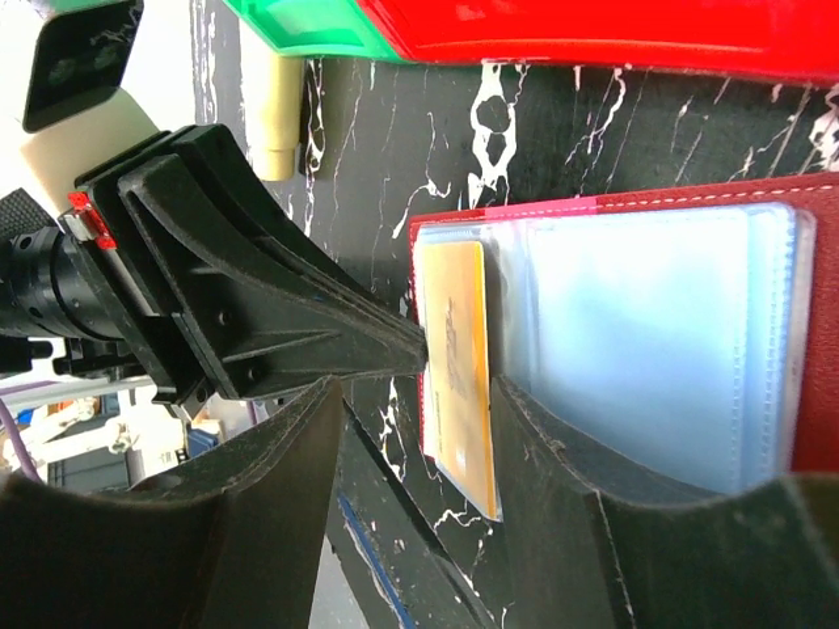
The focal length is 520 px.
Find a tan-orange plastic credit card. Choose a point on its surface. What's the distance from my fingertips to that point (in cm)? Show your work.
Where the fingertips would meet: at (415, 388), depth ≈ 14.9 cm
Tan-orange plastic credit card: at (452, 265), depth ≈ 17.1 cm
Ahead = object depth - fingertip depth = 17.1 - 14.9 = 2.2 cm
Right of the fingertips ≈ 1.2 cm
Down from the fingertips ≈ -3.8 cm
Straight-line distance = √(ahead² + right² + down²) = √(2.2² + 1.2² + (-3.8)²) = 4.6 cm
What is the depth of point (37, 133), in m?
0.161
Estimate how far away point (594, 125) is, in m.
0.133
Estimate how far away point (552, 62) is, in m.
0.105
